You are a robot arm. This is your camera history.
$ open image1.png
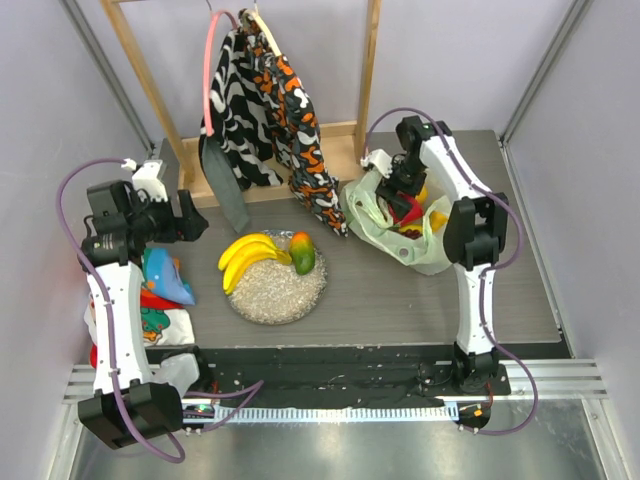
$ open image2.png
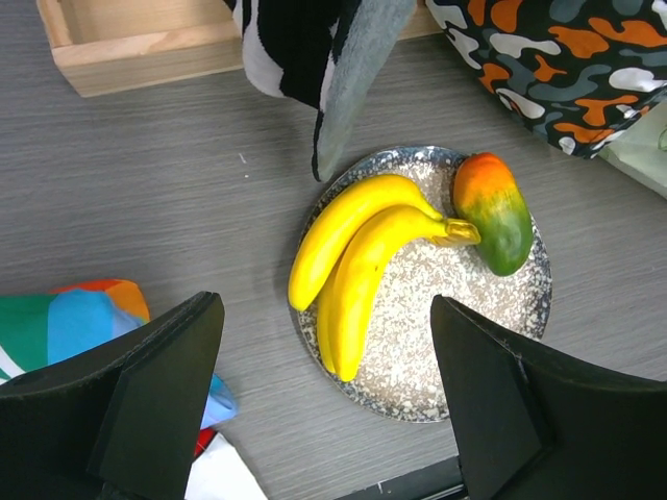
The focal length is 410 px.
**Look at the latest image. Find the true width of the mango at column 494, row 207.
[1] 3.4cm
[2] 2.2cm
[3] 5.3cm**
3

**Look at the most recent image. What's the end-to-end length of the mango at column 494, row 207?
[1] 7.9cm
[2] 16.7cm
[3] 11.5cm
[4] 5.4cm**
3

